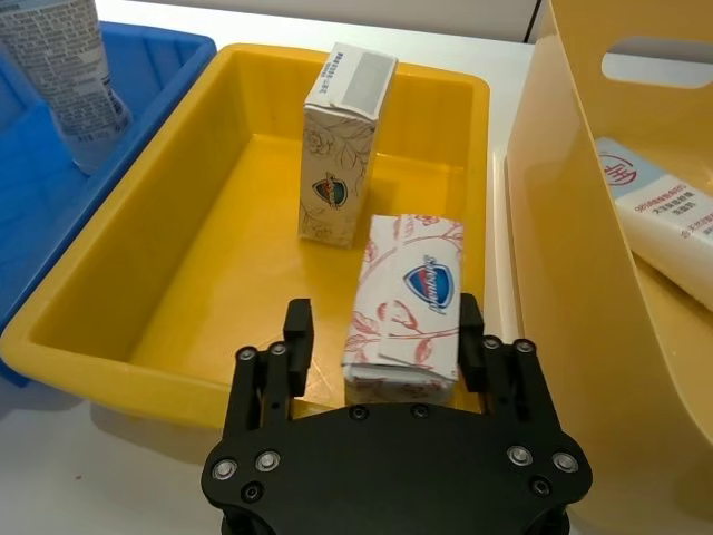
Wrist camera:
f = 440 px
**Tell me: point (79, 430) or point (281, 97), which is nearer the camera?**
point (79, 430)

**Tell me: point (177, 329) or point (466, 516), which is nearer the camera?**
point (466, 516)

**Tell me: point (631, 488) or point (354, 212), which is nearer the camera?**
point (631, 488)

**Find the real distance, not the image one, between point (79, 430) and point (458, 124). (in metres)**
0.283

**Where along the depth axis is point (458, 124), counting from the camera in metres?**
0.297

**Please estimate how far point (177, 329) lies from point (466, 516). (in metres)**
0.191

**How much distance lies between point (354, 212) and point (281, 97), point to point in metres?**
0.116

